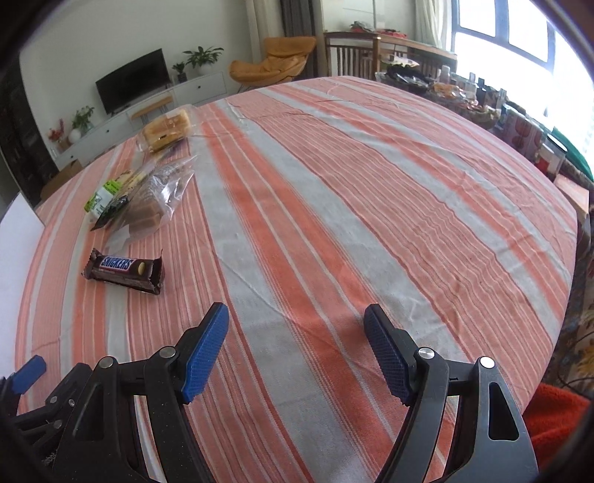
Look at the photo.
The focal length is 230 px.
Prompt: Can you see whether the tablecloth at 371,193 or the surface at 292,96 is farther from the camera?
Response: surface at 292,96

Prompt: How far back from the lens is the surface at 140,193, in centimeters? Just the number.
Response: 17.9

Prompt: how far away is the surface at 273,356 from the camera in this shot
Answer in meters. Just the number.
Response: 0.112

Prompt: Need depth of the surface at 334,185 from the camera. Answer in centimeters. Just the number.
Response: 19.6

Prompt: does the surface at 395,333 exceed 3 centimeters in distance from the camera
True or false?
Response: true

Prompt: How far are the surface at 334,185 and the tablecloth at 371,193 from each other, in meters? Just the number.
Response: 0.034

